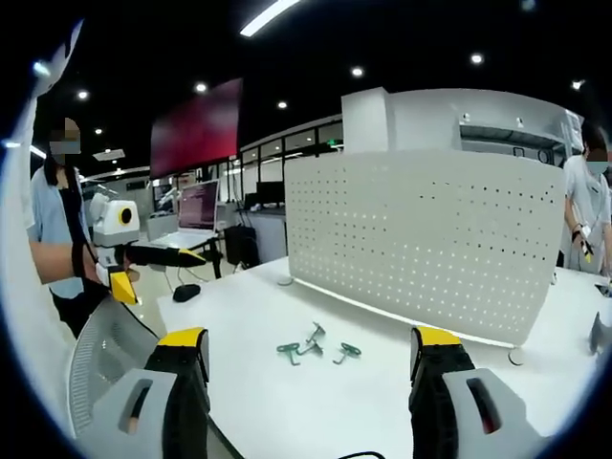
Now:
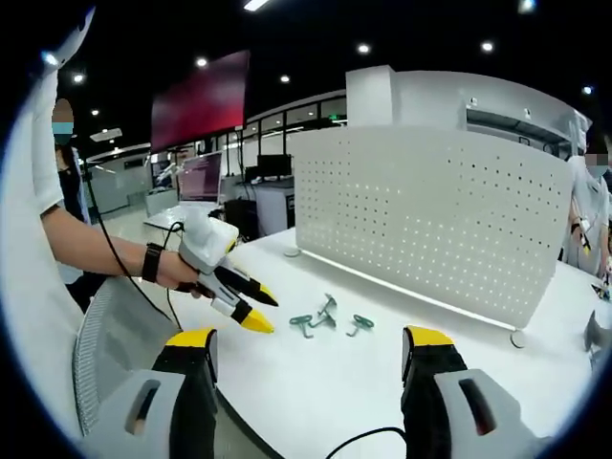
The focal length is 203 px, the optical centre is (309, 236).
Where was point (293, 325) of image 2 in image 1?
[280, 353]
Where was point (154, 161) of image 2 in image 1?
[156, 184]
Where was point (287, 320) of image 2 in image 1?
[275, 348]
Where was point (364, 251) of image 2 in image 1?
[354, 279]
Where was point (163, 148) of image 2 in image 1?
[162, 174]
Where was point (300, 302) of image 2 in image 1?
[290, 330]
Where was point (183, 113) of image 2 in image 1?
[180, 140]
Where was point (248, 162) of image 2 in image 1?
[247, 188]
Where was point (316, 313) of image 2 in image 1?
[305, 341]
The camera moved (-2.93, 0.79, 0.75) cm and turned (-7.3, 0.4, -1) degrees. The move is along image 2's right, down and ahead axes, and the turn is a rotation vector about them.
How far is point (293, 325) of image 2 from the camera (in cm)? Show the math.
Same point in image 1: (280, 353)
Lens distortion: too large to triangulate
Depth by eye ≈ 35.3 cm
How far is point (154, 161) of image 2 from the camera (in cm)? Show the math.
Same point in image 1: (156, 184)
Lens distortion: too large to triangulate
Depth by eye ≈ 426.6 cm
